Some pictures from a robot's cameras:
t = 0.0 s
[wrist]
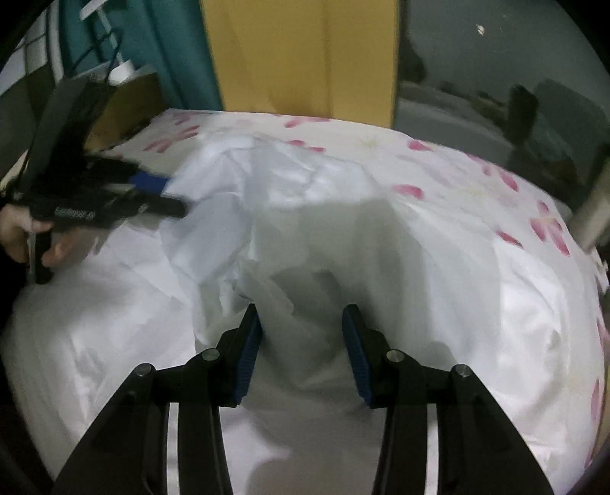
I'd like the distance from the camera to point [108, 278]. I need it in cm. 16.5
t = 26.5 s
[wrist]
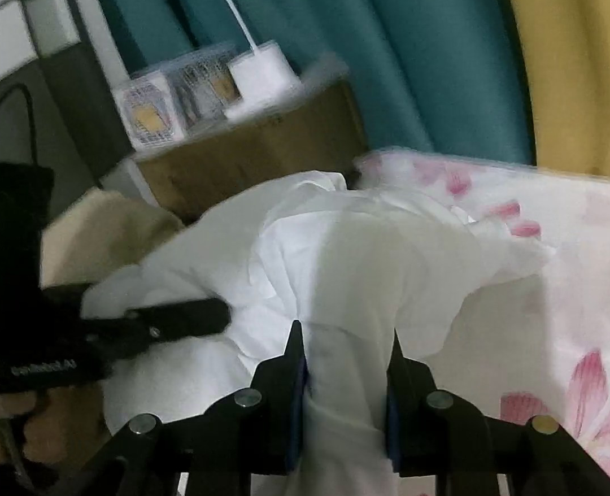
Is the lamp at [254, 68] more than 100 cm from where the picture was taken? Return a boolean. false
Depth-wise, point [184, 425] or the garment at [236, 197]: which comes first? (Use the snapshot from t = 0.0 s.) point [184, 425]
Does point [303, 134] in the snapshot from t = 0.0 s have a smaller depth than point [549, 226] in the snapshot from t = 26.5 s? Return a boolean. false
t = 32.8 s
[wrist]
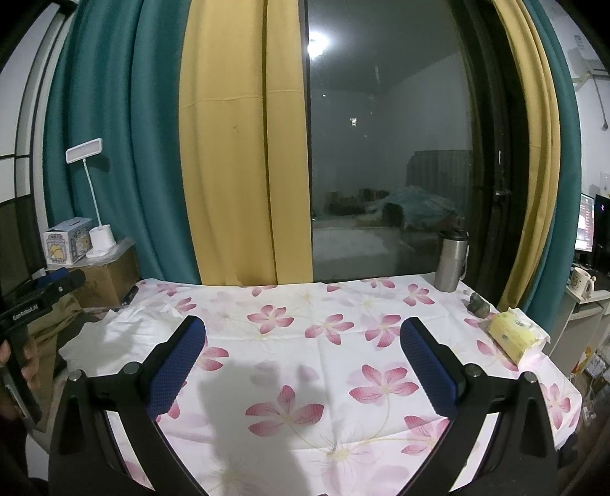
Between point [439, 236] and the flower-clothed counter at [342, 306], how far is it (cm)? 30.1
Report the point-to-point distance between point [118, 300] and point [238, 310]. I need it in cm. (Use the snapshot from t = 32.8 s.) 35.0
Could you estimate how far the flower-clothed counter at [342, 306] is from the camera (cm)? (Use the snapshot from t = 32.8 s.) 52.8
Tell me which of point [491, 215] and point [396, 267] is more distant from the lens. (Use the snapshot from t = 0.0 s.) point [491, 215]
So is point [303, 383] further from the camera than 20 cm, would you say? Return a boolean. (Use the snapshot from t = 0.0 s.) false
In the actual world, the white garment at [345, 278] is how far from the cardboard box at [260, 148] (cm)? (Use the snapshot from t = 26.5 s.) 26.8
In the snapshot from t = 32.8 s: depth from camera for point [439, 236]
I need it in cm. 52.8
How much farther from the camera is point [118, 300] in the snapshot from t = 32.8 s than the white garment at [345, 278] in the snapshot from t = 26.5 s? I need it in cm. 37.3
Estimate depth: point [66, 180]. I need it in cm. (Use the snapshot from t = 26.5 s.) 45.7
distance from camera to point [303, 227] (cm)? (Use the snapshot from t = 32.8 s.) 55.6
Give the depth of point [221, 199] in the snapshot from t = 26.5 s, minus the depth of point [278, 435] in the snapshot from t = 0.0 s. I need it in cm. 33.6
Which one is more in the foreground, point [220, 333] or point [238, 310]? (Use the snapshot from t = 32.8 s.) point [220, 333]
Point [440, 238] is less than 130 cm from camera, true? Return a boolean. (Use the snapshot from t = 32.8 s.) true
